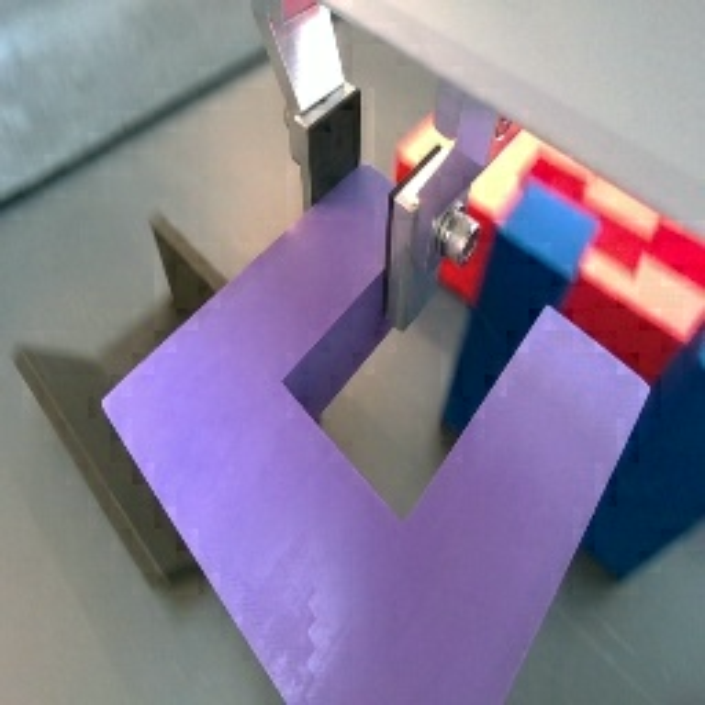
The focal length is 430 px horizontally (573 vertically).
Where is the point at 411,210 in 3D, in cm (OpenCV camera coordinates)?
(1.8, -2.8, 11.4)

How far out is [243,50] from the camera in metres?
0.406

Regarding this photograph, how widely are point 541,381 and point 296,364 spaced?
67 mm

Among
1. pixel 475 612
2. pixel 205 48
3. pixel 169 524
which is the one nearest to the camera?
pixel 475 612

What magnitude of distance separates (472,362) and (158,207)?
0.241m

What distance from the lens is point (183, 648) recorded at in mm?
177

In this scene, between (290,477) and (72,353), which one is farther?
(72,353)

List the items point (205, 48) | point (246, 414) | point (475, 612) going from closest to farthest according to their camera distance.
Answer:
point (475, 612) → point (246, 414) → point (205, 48)

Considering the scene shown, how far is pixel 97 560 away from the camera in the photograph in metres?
0.193

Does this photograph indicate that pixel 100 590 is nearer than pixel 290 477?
No

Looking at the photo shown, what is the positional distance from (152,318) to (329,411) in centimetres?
11.3

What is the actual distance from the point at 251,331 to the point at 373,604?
0.064 m

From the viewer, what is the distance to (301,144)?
0.136m

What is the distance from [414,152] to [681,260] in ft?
0.516

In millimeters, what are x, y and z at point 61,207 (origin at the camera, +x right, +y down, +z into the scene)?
(-205, -79, 309)

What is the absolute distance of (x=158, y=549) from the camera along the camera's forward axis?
0.162 m

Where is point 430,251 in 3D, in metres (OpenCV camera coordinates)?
(0.025, -0.022, 0.127)

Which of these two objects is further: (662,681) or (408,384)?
(408,384)

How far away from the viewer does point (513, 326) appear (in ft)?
0.555

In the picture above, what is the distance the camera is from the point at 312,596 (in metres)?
0.093

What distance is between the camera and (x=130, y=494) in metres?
0.174

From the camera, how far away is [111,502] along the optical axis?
6.59 inches
